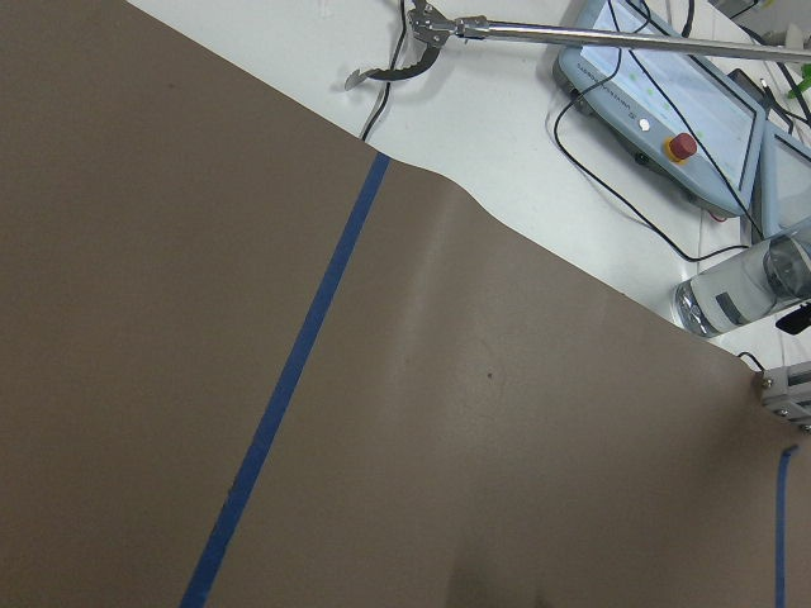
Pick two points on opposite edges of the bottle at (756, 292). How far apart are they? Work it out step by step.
True size ≈ 6.5 cm
Opposite edges: (738, 254), (767, 314)
Size in the image = √((767 - 738)² + (314 - 254)²) = 67 px
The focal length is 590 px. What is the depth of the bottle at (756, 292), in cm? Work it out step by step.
Depth = focal length · true size / size in the image = 590 · 6.5 / 67 = 57.2 cm
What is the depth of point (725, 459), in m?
0.45
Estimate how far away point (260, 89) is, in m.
0.38
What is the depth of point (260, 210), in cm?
35.0
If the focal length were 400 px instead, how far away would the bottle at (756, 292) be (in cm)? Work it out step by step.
Depth = focal length · true size / size in the image = 400 · 6.5 / 67 = 38.8 cm
